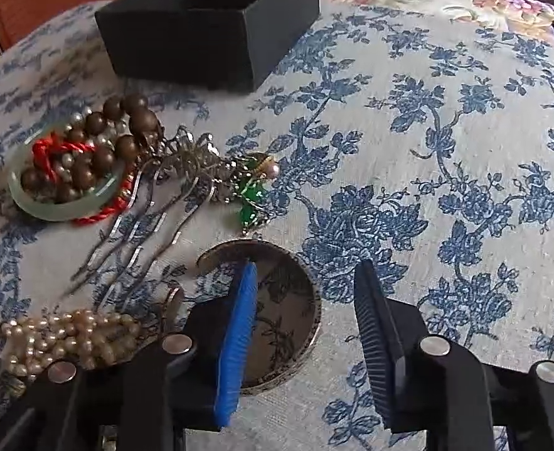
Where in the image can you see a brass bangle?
(283,299)

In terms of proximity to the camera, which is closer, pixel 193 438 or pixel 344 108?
pixel 193 438

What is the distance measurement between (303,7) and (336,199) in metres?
0.171

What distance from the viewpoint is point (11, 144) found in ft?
0.772

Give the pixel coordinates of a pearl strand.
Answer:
(76, 333)

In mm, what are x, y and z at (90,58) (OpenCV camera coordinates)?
(-176, -147, 304)

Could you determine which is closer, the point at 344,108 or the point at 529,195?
the point at 529,195

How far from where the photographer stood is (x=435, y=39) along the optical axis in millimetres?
262

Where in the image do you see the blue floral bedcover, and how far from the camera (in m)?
(495, 192), 0.167 m

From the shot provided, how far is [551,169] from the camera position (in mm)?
171

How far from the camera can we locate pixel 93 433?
6.6 cm

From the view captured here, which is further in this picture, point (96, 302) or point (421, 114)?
point (421, 114)

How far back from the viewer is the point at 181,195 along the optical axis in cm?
18.7

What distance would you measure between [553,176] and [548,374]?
0.151 m

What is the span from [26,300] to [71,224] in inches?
1.88

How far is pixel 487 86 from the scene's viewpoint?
219 millimetres

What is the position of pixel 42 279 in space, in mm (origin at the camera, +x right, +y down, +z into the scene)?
(-115, 30, 163)

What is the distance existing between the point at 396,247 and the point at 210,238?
0.263ft

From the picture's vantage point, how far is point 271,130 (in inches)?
8.27

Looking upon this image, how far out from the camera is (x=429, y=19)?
286mm

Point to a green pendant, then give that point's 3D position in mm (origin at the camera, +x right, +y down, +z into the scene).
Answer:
[251, 196], at (-12, -13, 177)
